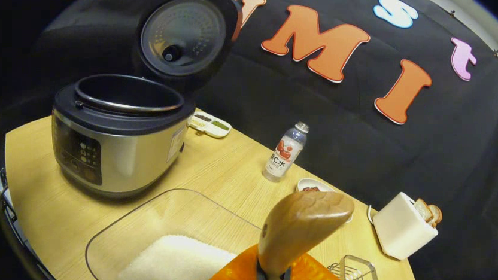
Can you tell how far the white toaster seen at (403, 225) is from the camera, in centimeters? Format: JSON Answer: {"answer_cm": 34.5}
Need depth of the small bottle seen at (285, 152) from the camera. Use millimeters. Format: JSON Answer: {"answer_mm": 488}
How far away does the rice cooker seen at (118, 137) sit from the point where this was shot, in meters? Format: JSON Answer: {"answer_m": 0.189}
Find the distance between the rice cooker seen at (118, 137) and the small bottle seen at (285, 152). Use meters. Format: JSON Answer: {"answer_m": 0.393}
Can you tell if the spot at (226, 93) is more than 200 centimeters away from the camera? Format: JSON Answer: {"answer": false}
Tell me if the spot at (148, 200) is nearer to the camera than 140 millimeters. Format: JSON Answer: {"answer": false}
